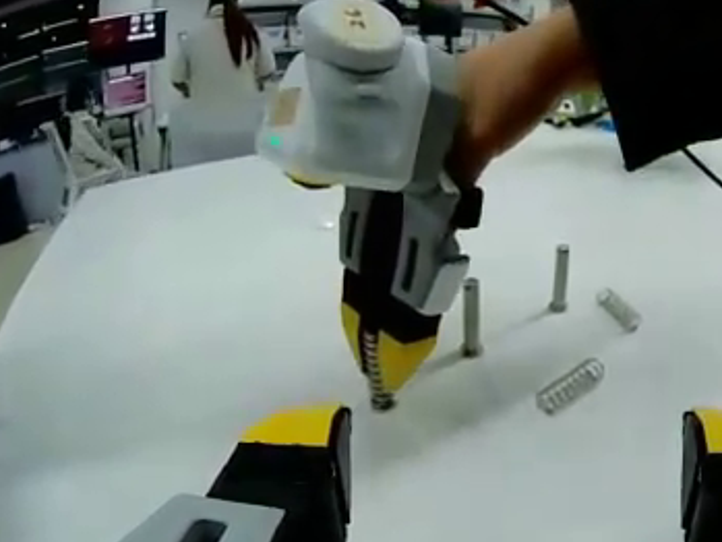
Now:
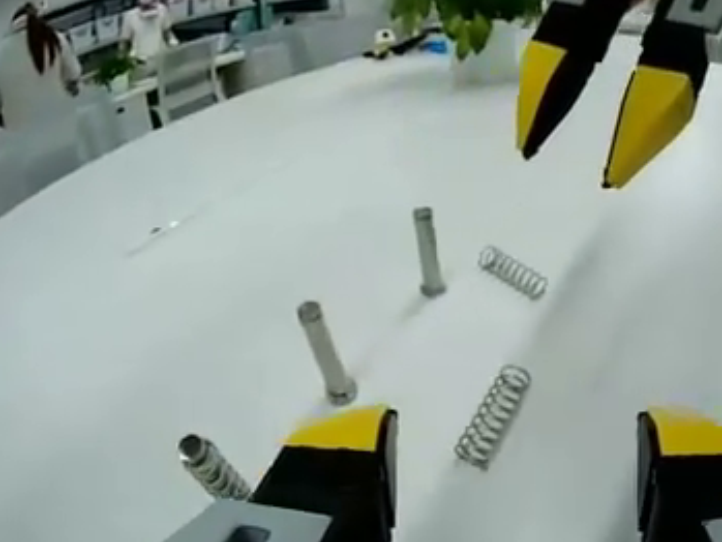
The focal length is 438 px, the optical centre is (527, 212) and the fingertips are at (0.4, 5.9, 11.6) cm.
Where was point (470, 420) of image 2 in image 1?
[552, 385]
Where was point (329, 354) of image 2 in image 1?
[474, 321]
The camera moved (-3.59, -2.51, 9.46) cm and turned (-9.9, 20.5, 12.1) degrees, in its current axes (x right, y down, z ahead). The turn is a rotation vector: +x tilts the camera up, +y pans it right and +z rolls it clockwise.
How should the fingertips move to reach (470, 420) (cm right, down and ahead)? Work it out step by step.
In image 1: (552, 385)
Lens distortion: noticeable, but triangulation still works here
With the camera's turn undone = (552, 385) rotated by (9.9, -20.5, -12.1) degrees = (423, 314)
Disparity in y = 314 - 420 = -106 px
Pixels from centre = 314 - 212 = 102 px
Depth = (focal length * move down - pixels from centre * move ahead) / disparity = (438 * (-2.51) - 102 * 9.46) / (-106) = (-1099.38 - 964.92) / (-106) = -2064.3 / (-106) = 19.5 cm
Right of the camera ~ -2.7 cm
Down from the camera ~ 10.2 cm
From the fingertips = (right, down, depth) - fingertips = (-2.7, 10.2, 19.5) - (0.4, 5.9, 11.6) = (-3.1, 4.3, 7.9) cm
Would the fingertips close on that exact spot? no
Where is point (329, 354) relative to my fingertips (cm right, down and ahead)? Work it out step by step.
In image 1: (474, 321)
Lens distortion: too large to triangulate
Estimated depth ~ 17.9 cm
Right of the camera ~ -9.0 cm
Down from the camera ~ 6.5 cm
From the fingertips = (right, down, depth) - fingertips = (-9.0, 6.5, 17.9) - (0.4, 5.9, 11.6) = (-9.4, 0.6, 6.3) cm
Would the fingertips close on that exact spot? no
